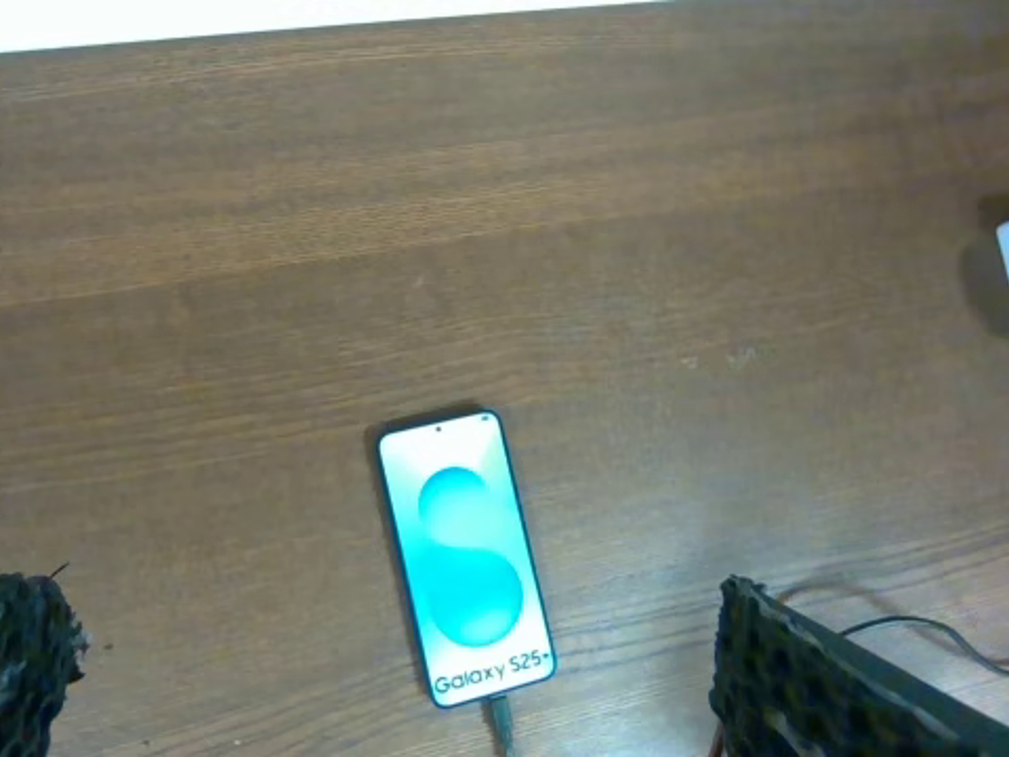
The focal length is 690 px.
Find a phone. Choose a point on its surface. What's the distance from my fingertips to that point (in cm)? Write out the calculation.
Where the fingertips would meet: at (400, 621), depth ≈ 9.5 cm
Phone: at (482, 629), depth ≈ 38.6 cm
Forward = object depth − fingertip depth = 38.6 − 9.5 = 29.1 cm
Right of the fingertips ≈ 4.4 cm
Down from the fingertips ≈ 10.7 cm
Straight-line distance = √(forward² + right² + down²) = √(29.1² + 4.4² + 10.7²) = 31.3 cm
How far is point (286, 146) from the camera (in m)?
0.410
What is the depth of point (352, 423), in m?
0.396
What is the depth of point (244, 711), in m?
0.367
